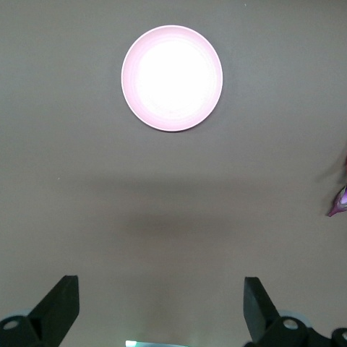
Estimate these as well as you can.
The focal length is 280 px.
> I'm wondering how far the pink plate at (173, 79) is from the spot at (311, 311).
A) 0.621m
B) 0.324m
A) 0.621m
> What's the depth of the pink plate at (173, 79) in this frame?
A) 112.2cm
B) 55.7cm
B) 55.7cm
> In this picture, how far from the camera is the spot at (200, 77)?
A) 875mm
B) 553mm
B) 553mm
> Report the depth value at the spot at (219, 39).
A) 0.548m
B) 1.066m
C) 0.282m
A) 0.548m
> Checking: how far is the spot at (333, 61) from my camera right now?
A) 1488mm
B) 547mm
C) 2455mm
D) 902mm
B) 547mm
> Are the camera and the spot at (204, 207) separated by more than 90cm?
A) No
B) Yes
A) No
